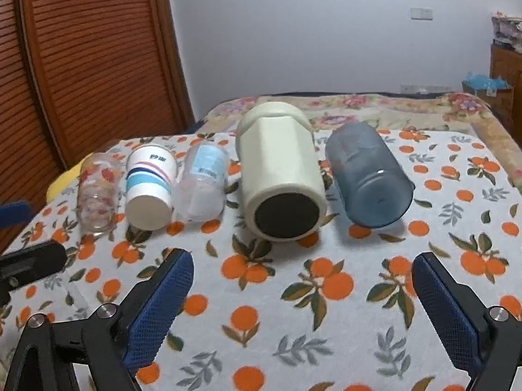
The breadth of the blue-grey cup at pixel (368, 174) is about 6.0 cm.
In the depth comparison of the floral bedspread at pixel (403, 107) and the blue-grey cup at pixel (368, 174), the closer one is the blue-grey cup.
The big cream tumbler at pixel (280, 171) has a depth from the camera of 22.3 cm.
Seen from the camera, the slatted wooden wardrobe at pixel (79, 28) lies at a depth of 66.6 cm.
